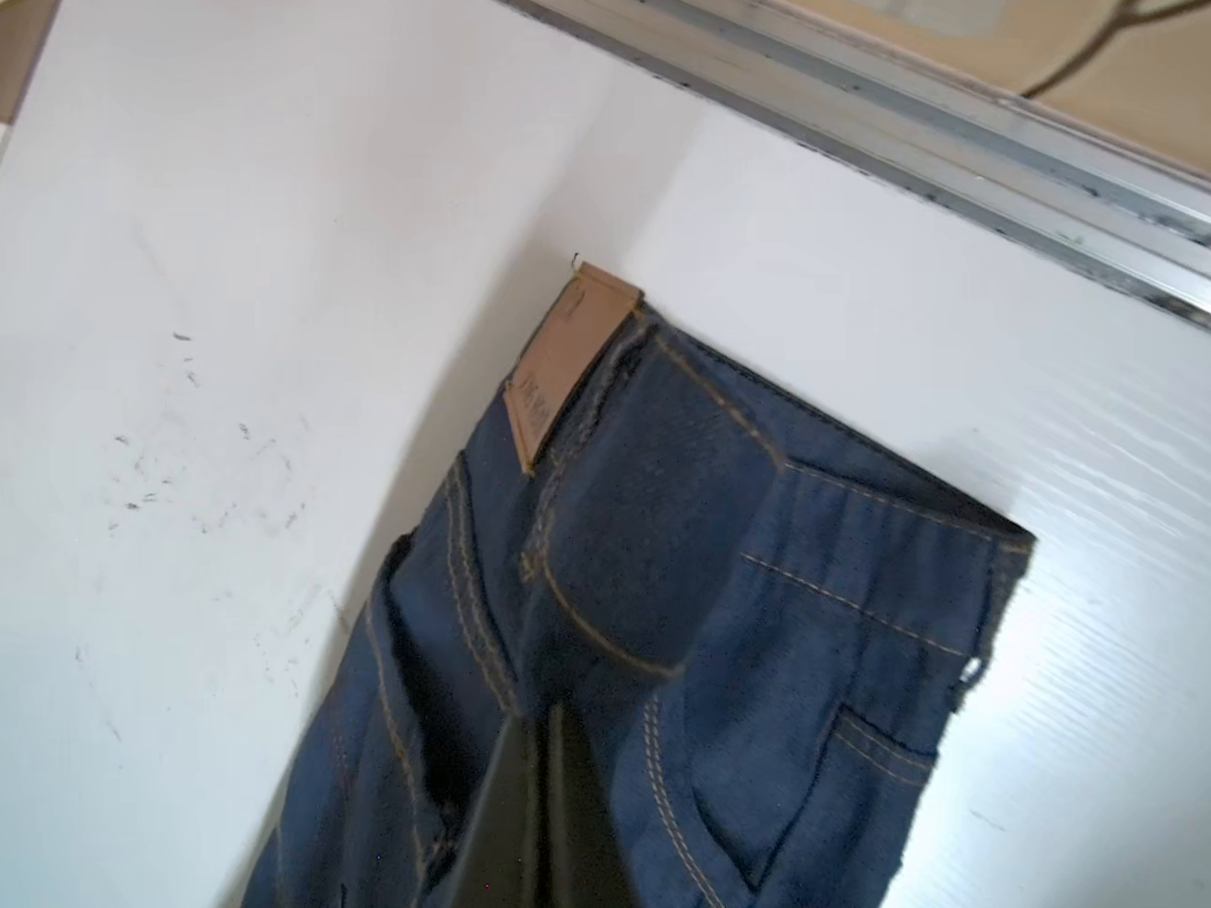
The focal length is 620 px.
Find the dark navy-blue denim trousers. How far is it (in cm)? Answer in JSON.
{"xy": [774, 697], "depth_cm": 24.4}
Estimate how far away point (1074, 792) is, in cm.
21.4
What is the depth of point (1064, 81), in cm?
24.4
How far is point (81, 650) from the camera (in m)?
0.370
